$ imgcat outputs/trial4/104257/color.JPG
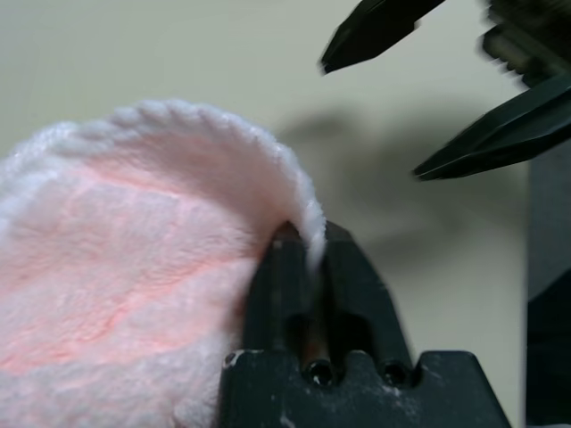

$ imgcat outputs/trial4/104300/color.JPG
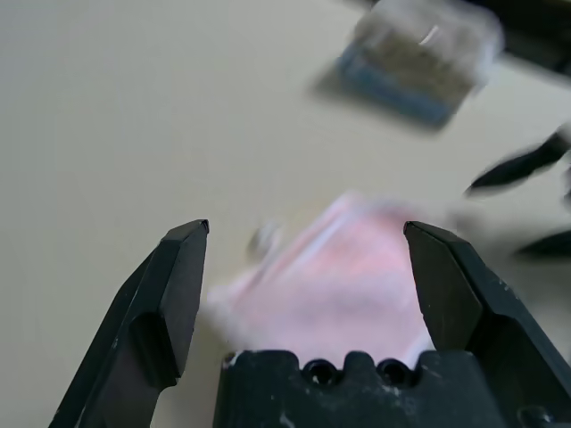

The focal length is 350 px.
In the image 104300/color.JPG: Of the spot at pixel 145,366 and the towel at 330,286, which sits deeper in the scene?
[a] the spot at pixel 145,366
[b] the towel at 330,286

b

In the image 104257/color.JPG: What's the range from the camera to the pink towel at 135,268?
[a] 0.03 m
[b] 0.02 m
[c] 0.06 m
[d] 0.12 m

d

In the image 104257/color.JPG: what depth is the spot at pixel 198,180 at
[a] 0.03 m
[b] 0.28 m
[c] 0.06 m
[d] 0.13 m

d

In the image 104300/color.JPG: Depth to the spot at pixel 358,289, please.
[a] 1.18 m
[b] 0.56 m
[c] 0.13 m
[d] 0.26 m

d

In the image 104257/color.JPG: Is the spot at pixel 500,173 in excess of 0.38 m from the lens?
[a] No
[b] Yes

a

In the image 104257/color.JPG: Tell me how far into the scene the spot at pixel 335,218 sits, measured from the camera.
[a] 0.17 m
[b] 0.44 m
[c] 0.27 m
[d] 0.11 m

a

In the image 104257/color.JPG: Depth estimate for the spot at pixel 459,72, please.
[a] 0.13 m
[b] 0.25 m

b

